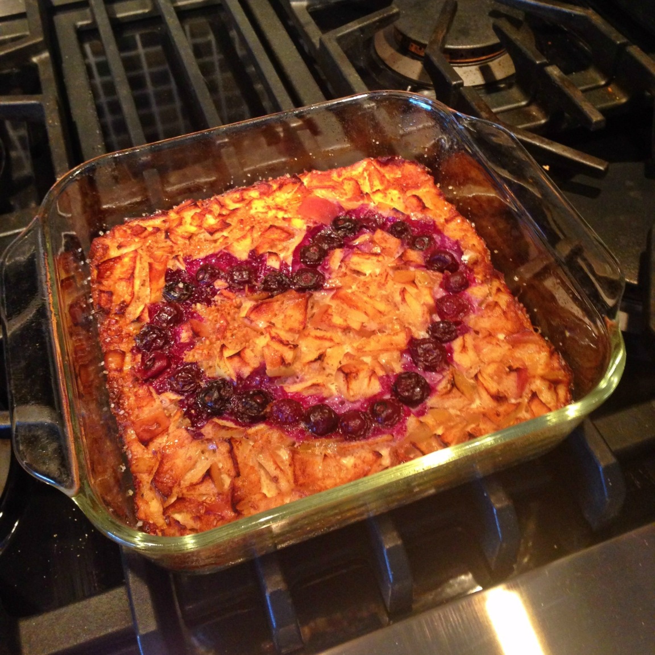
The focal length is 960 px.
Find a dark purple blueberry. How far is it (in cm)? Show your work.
Location: (411, 388)
Edges: (395, 382), (428, 395)
Span in the image = √((428 − 395)² + (395 − 382)²) = 35 px
True span ≈ 1.7 cm
Distance from the camera = focal length × true span ÷ span in the image = 960 × 1.7 ÷ 35 = 46.6 cm
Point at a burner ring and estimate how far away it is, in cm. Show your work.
Location: (461, 66)
Edges: (376, 52), (513, 73)
Span in the image = √((513 − 376)² + (73 − 52)²) = 139 px
True span ≈ 8.1 cm
Distance from the camera = focal length × true span ÷ span in the image = 960 × 8.1 ÷ 139 = 55.9 cm
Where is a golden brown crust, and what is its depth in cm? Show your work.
Location: (307, 342)
Edges: (107, 378), (520, 306)
Span in the image = √((520 − 107)² + (378 − 306)²) = 419 px
True span ≈ 20.1 cm
Distance from the camera = focal length × true span ÷ span in the image = 960 × 20.1 ÷ 419 = 46.1 cm
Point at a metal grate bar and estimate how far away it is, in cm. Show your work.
Location: (485, 112)
Edges: (423, 64), (603, 173)
Span in the image = √((603 − 423)² + (173 − 64)²) = 210 px
True span ≈ 11.1 cm
Distance from the camera = focal length × true span ÷ span in the image = 960 × 11.1 ÷ 210 = 50.7 cm
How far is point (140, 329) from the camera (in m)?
0.47
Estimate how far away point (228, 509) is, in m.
0.41
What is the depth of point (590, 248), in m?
0.44
